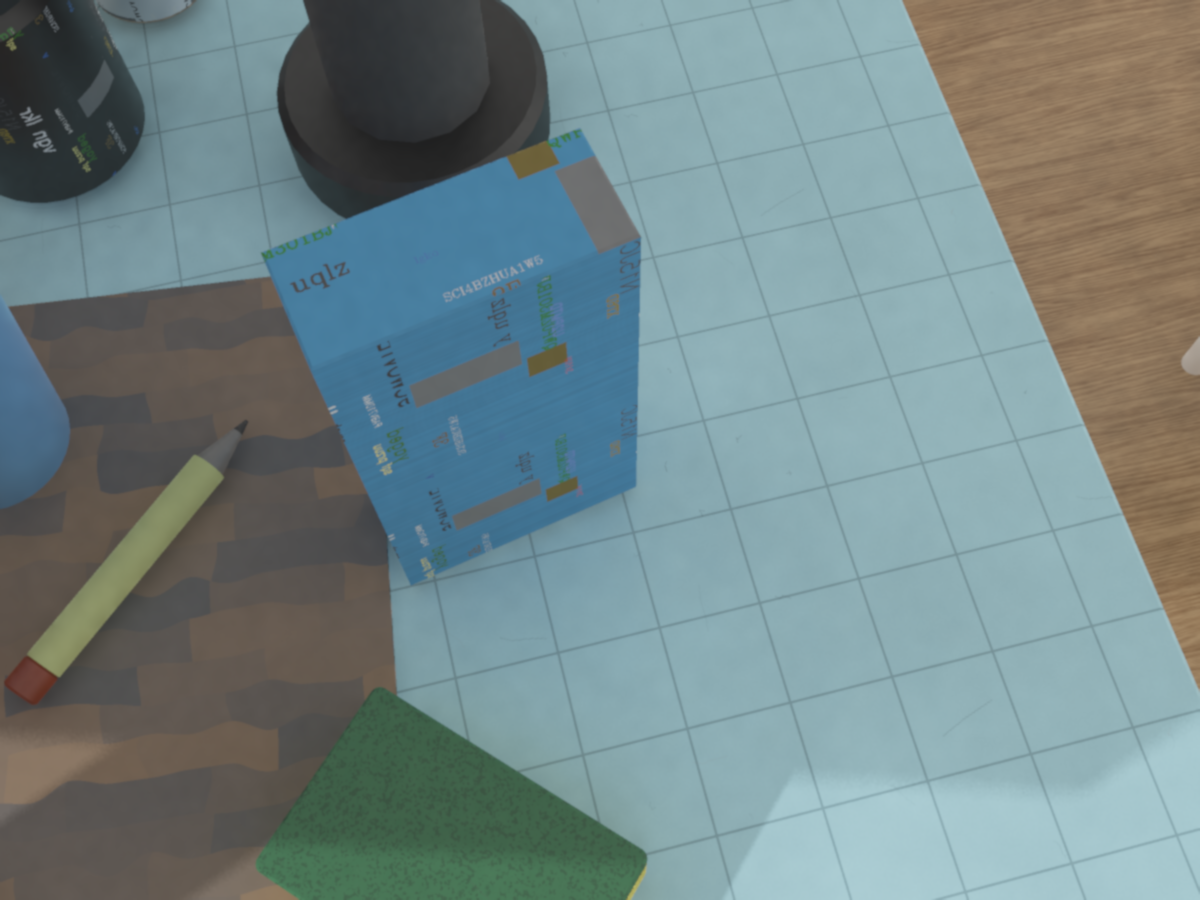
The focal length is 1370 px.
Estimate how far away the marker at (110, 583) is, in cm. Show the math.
Real size ~ 12.4 cm
Opposite edges: (18, 695), (246, 421)
Size in pixels = sqrt((246 - 18)**2 + (695 - 421)**2) = 356 px
Depth = focal length * real size / size in pixels = 1370 * 12.4 / 356 = 47.7 cm
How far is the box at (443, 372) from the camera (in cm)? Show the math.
Real size ~ 8.9 cm
Opposite edges: (334, 419), (639, 289)
Size in pixels = sqrt((639 - 334)**2 + (419 - 289)**2) = 332 px
Depth = focal length * real size / size in pixels = 1370 * 8.9 / 332 = 36.7 cm
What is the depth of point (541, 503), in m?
0.480
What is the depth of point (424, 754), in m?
0.438
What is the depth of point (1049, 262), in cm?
161.8
